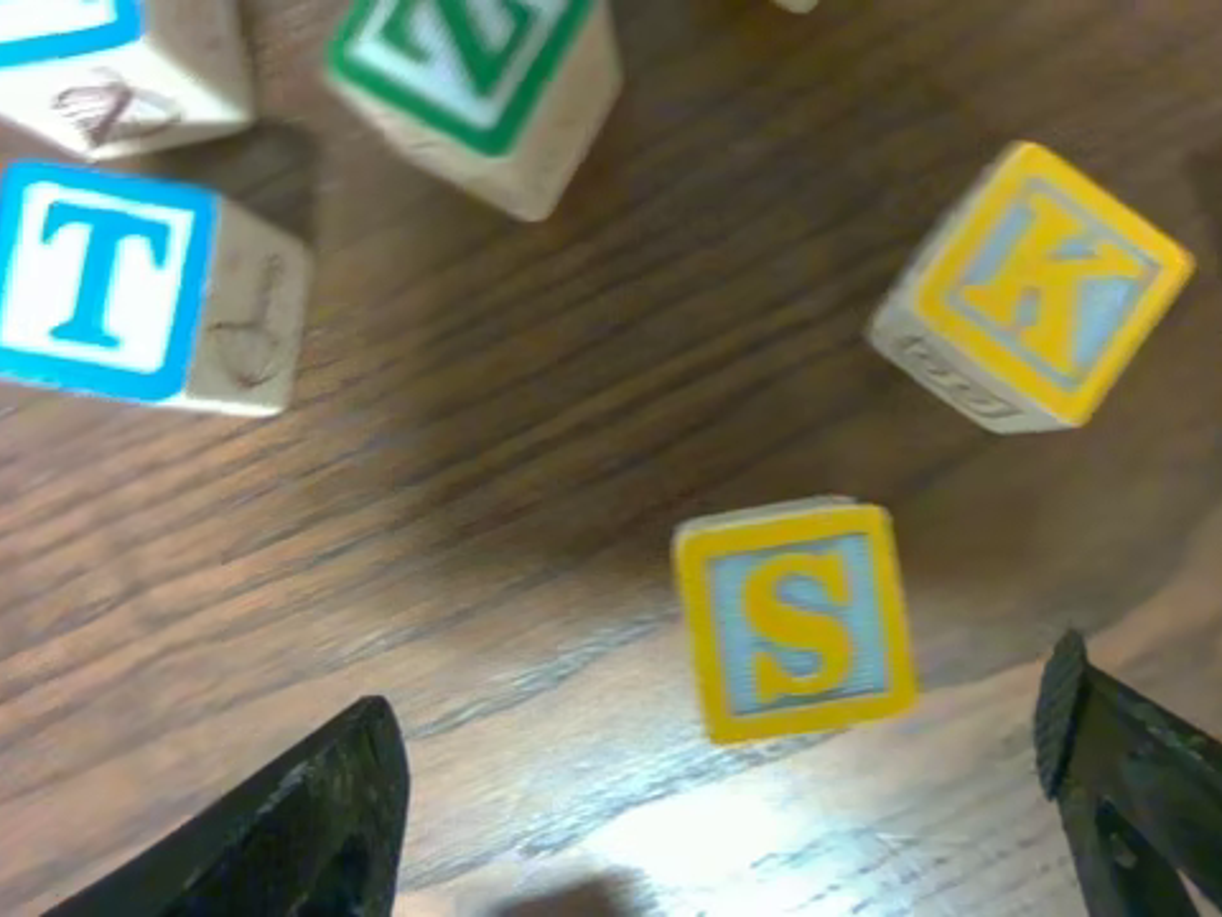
Looking at the picture, what's the actual width of the cube @ column 787, row 564? Tell me briefly.
Answer: 0.029 m
What's the depth to the cube @ column 787, row 564? Tell me briefly.
Answer: The cube @ column 787, row 564 sits about 0.114 m away.
Tell me the distance between the camera and the block @ column 1034, row 291. Tell me briefly.
Answer: Maybe 0.115 m.
